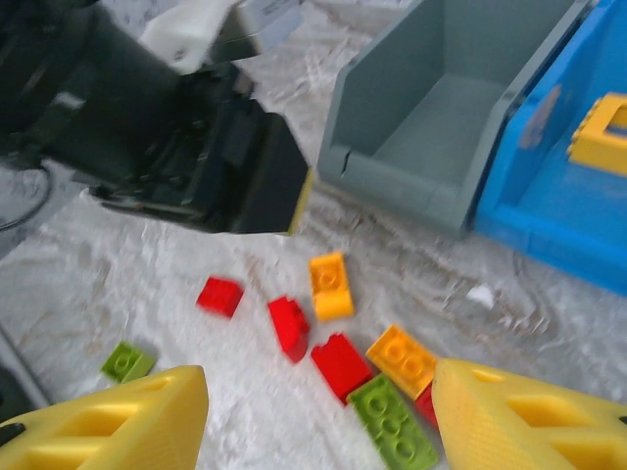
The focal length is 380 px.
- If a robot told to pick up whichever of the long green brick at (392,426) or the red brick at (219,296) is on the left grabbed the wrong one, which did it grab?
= the long green brick
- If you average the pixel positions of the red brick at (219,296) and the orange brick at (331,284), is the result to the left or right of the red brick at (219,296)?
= right
